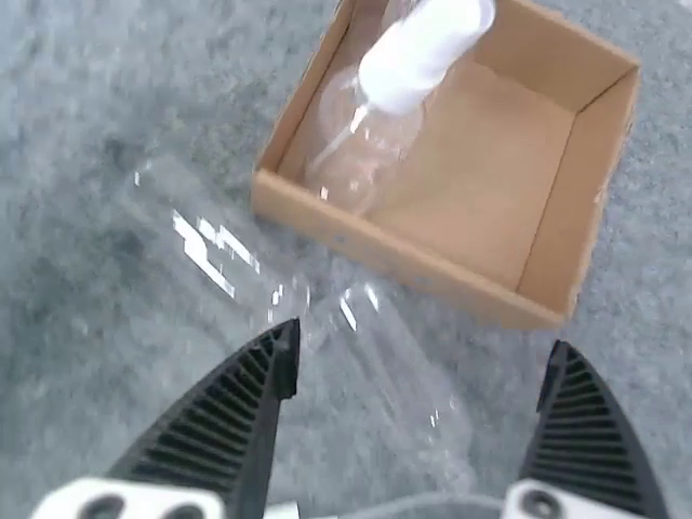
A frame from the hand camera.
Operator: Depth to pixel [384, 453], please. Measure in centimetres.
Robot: Somewhere near 24.4 centimetres.
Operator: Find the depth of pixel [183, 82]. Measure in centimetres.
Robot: 26.9 centimetres, roughly.
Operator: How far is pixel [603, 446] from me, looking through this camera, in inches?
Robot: It's about 3.5 inches away.
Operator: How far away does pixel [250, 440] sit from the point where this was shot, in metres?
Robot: 0.094 metres or so.
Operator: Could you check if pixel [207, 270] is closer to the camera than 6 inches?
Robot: no
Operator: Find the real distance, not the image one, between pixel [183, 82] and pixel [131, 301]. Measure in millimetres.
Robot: That's roughly 123 millimetres.
